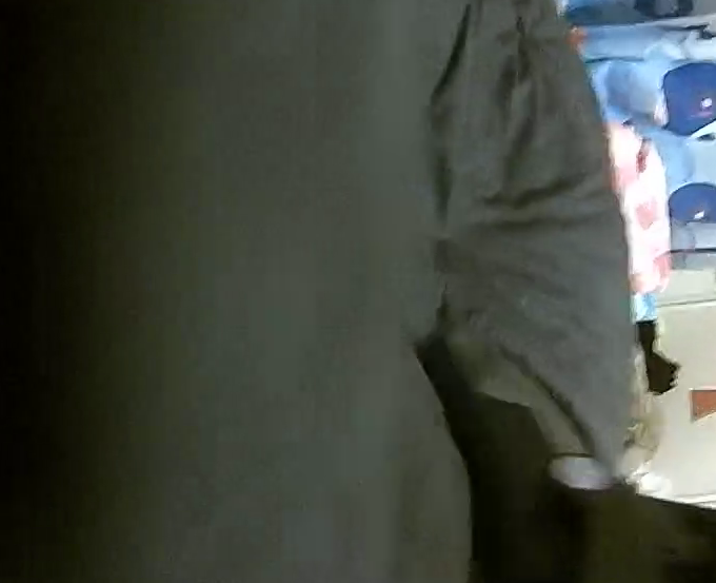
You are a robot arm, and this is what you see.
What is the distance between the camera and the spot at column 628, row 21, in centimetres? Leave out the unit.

118.4

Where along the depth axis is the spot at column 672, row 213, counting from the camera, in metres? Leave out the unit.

1.498

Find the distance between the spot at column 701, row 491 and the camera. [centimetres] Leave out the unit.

152.8

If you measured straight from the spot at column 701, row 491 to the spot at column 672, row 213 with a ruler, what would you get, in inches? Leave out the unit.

29.3

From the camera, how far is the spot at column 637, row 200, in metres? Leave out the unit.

1.207

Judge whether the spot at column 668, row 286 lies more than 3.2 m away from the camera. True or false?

false

